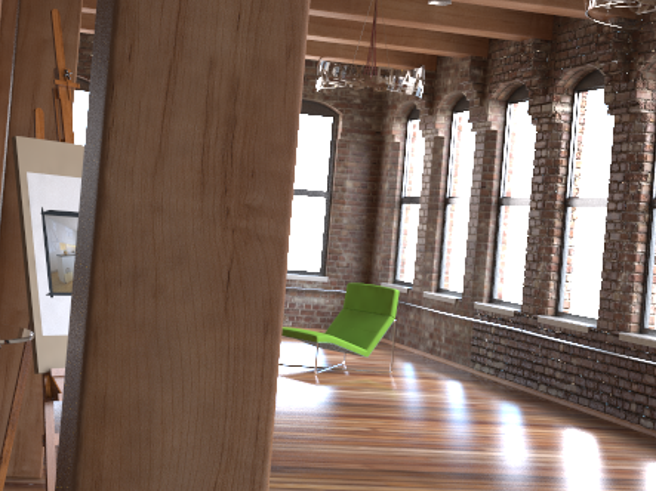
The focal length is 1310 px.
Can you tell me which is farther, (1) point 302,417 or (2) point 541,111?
(2) point 541,111

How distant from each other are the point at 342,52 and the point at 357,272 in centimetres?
324

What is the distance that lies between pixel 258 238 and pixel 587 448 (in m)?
7.07

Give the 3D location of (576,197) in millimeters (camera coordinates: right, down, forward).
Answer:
(2155, -419, 11424)

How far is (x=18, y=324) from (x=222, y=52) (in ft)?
14.7

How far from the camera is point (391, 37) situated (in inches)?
502

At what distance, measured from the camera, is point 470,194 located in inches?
544

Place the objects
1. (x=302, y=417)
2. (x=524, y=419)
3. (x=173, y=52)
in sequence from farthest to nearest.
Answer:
(x=524, y=419) > (x=302, y=417) > (x=173, y=52)

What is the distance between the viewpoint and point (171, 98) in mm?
1909

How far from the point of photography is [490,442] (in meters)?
8.55

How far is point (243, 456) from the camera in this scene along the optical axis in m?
1.96

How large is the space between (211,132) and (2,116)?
8822 millimetres

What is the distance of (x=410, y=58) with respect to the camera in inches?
565

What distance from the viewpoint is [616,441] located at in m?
9.12

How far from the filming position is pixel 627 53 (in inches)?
402

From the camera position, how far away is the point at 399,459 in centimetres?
763

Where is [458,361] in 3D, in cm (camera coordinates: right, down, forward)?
(131, 117, 1330)

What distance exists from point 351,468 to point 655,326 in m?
3.68

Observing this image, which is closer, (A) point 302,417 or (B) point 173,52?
(B) point 173,52

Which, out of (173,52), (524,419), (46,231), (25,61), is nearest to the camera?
(173,52)

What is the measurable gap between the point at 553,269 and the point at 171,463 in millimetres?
9893

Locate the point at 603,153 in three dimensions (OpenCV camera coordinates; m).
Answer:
(2.31, -0.78, 11.03)
